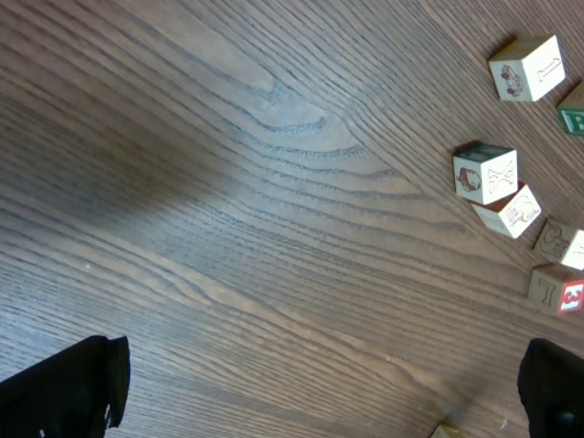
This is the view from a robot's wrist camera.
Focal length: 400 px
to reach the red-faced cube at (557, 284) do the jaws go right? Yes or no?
yes
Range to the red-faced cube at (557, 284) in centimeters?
32.9 centimeters
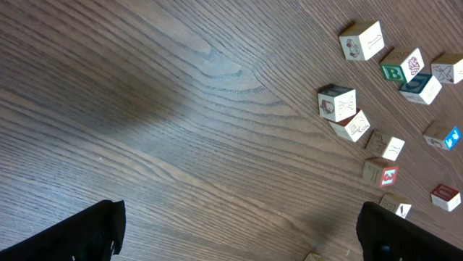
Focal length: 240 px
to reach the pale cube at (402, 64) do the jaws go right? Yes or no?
yes
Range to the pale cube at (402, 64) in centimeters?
28.2 centimeters
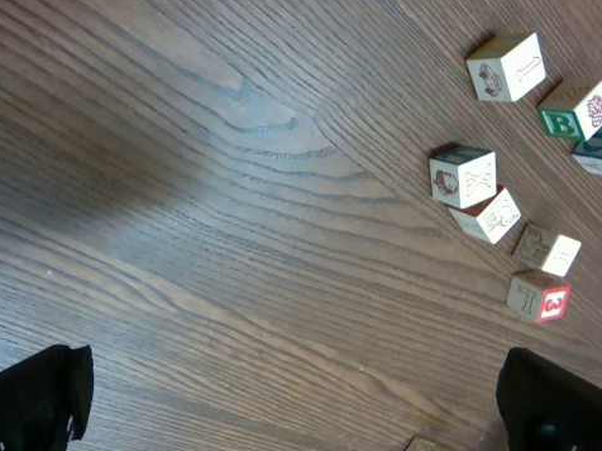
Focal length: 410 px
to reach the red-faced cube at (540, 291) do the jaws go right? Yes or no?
yes
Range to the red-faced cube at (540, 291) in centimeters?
32.7 centimeters
